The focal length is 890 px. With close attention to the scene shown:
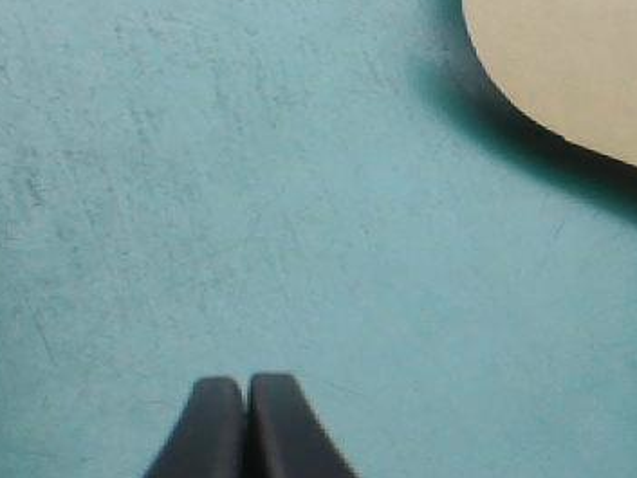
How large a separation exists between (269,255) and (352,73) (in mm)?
137

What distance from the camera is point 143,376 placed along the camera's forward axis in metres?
0.431

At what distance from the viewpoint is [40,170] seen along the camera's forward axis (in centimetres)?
46.5

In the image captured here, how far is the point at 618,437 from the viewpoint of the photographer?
48.1 centimetres

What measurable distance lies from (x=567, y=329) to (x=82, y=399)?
26.1 cm

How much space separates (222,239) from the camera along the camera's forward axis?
0.474 metres

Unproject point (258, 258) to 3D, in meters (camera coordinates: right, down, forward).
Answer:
(-0.032, 0.011, 0.474)

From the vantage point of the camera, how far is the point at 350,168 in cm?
51.3

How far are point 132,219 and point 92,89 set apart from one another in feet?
0.280

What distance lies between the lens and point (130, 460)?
41.3 centimetres

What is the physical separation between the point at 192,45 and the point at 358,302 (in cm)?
18.4

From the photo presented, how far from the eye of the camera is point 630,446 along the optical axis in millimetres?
481

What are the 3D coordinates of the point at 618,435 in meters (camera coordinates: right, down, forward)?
(0.153, 0.101, 0.482)

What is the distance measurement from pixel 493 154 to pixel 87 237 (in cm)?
24.5

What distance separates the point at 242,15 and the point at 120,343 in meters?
0.225

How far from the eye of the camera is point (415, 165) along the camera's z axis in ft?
1.724

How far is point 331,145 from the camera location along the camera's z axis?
0.517 m

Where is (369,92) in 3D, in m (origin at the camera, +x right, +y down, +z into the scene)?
(0.030, -0.089, 0.541)
